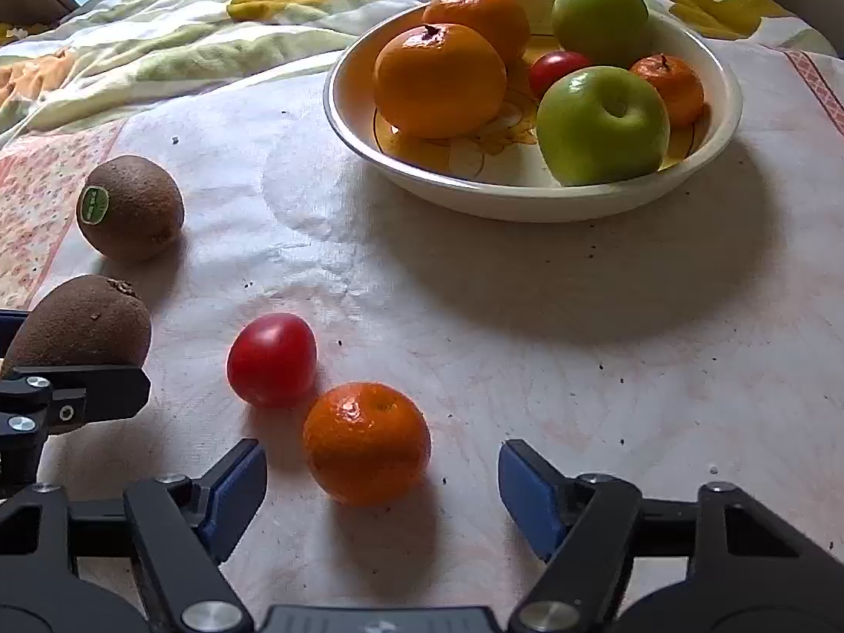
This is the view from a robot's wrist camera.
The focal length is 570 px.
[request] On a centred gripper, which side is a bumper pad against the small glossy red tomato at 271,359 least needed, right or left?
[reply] Right.
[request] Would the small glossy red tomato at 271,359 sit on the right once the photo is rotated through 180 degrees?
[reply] Yes.
